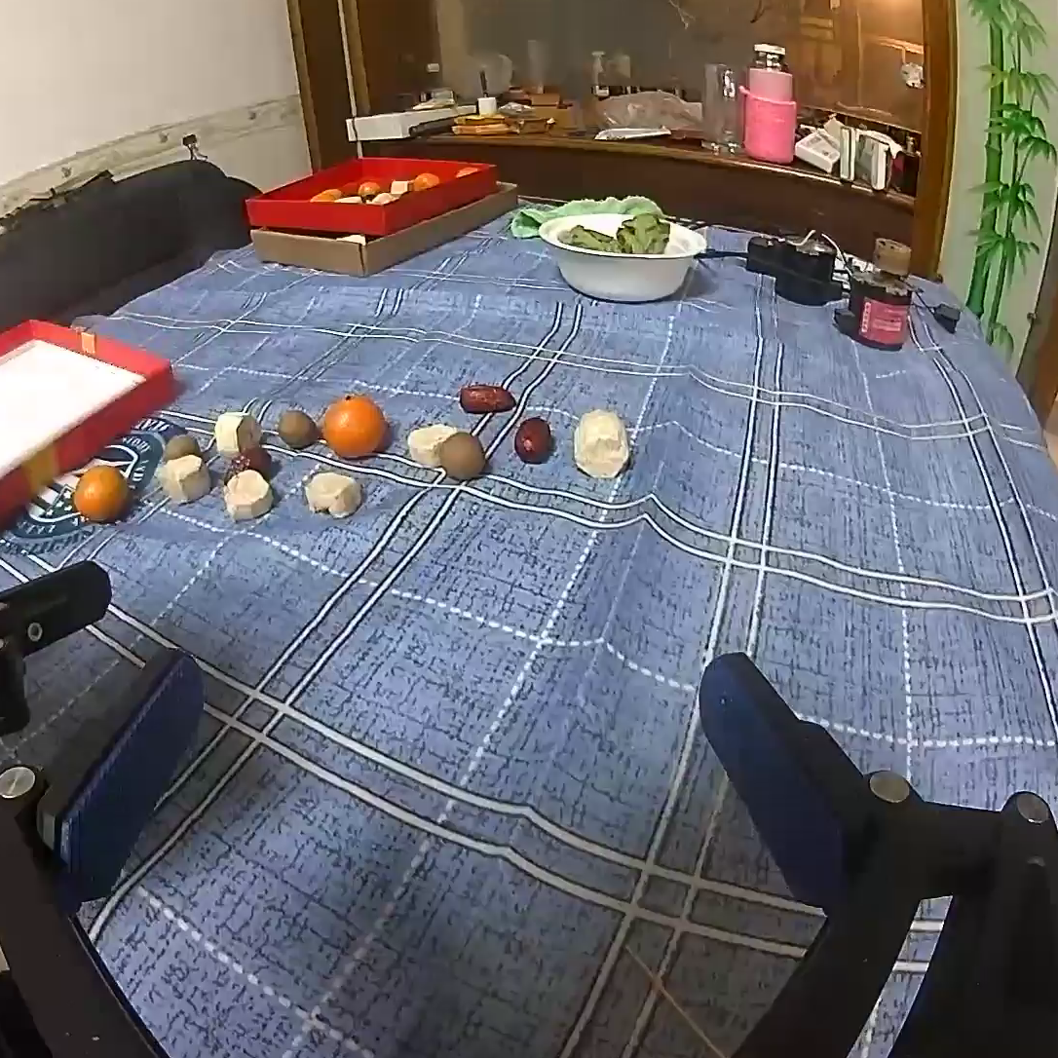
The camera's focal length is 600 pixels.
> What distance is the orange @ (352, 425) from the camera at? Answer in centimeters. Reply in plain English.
From the lens, the orange @ (352, 425) is about 32 centimeters away.
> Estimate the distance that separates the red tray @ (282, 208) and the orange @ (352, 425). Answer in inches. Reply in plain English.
In the real scene, the red tray @ (282, 208) and the orange @ (352, 425) are separated by 19 inches, point to point.
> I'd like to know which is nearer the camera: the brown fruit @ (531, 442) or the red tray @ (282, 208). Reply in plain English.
In this photo, of the brown fruit @ (531, 442) and the red tray @ (282, 208), the one closer to the camera is the brown fruit.
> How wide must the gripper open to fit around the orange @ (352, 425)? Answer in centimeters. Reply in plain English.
The breadth of the orange @ (352, 425) is about 4 centimeters.
